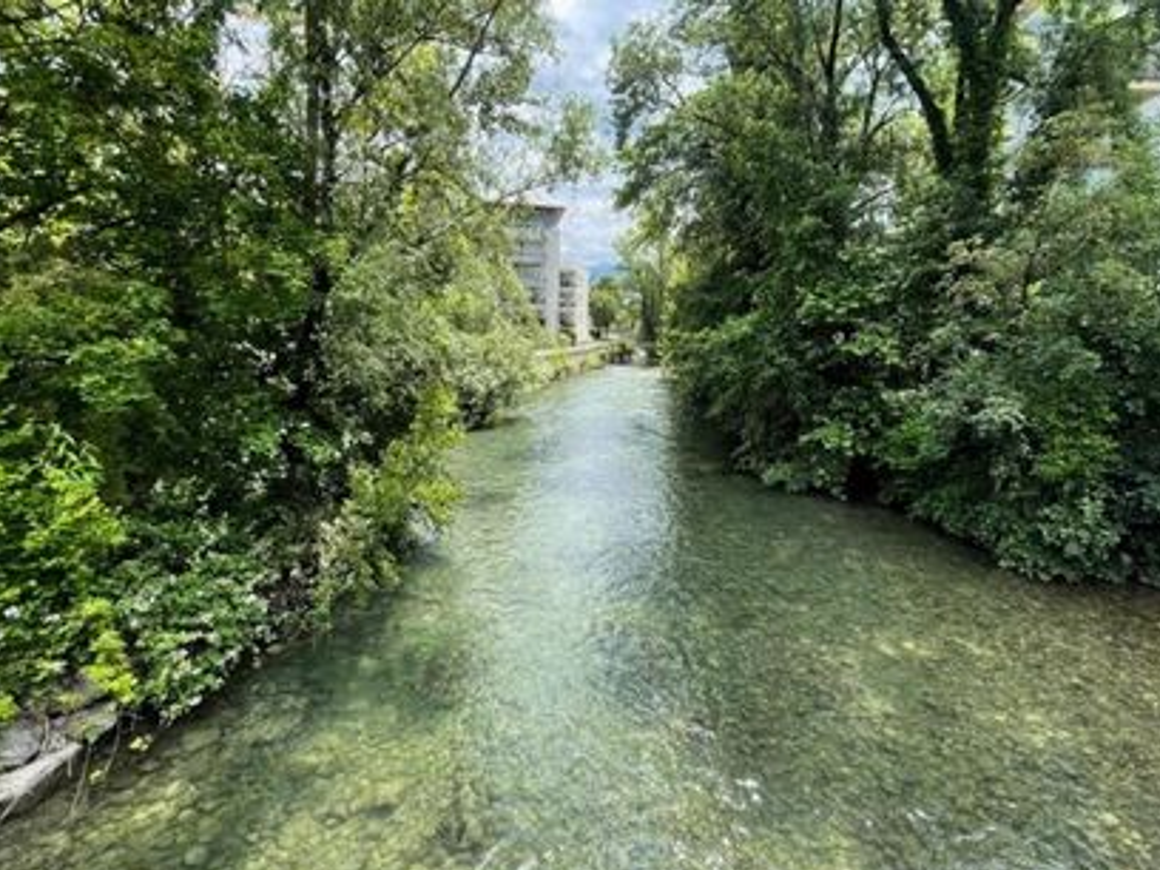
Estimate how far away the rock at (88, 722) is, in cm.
392.2
